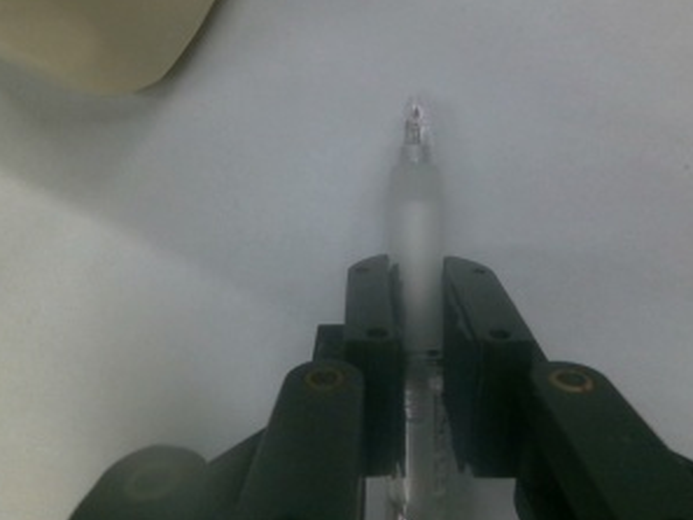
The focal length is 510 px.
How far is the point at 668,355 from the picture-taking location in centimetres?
10.2

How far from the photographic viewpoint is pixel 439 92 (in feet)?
0.386

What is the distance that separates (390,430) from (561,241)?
60 millimetres

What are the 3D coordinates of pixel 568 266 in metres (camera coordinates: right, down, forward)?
(0.048, 0.002, 0.107)

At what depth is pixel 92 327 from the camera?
0.403 feet

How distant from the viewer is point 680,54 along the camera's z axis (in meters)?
0.110

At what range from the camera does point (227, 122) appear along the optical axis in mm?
125

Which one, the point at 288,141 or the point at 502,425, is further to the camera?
the point at 288,141

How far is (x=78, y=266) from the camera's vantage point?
0.126 m

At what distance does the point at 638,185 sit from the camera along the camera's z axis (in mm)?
107

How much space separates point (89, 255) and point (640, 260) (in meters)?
0.127

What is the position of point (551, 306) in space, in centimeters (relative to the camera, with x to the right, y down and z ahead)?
(4.4, 1.0, 10.7)

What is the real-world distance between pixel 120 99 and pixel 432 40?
0.259 ft

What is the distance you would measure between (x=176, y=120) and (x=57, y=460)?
8.5 centimetres

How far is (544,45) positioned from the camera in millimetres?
115

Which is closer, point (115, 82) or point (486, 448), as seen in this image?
point (486, 448)
